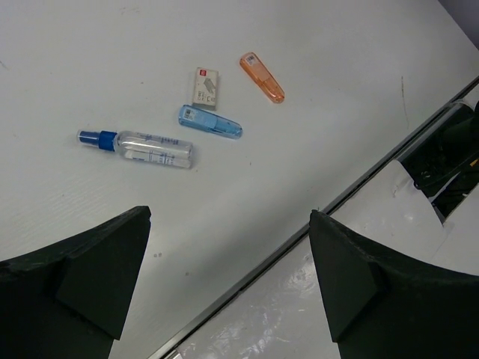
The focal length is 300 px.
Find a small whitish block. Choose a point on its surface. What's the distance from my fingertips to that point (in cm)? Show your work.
Where the fingertips would meet: pixel (227, 215), depth: about 14.9 cm
Small whitish block: pixel (206, 78), depth: about 39.1 cm
Ahead = object depth - fingertip depth = 39.1 - 14.9 = 24.2 cm
Right of the fingertips: about -3.7 cm
Down from the fingertips: about -15.5 cm
Straight-line distance = sqrt(ahead^2 + right^2 + down^2) = sqrt(24.2^2 + (-3.7)^2 + (-15.5)^2) = 29.0 cm
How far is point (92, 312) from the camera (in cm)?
9.4
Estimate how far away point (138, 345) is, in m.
0.31
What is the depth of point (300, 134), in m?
0.42
